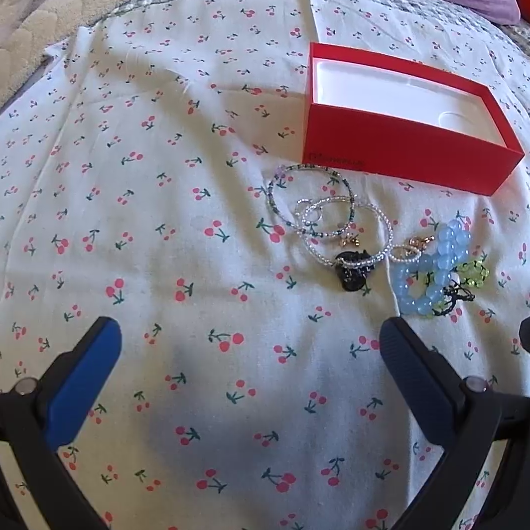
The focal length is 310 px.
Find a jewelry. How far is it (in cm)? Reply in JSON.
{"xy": [306, 229], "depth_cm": 19.3}
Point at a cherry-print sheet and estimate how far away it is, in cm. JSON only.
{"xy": [251, 407], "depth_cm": 13.9}
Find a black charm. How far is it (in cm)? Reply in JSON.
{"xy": [353, 278], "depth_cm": 17.5}
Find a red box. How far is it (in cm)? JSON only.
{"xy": [439, 153], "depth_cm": 18.2}
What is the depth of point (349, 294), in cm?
17.1
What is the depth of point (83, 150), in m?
0.243
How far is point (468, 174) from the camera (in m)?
0.192
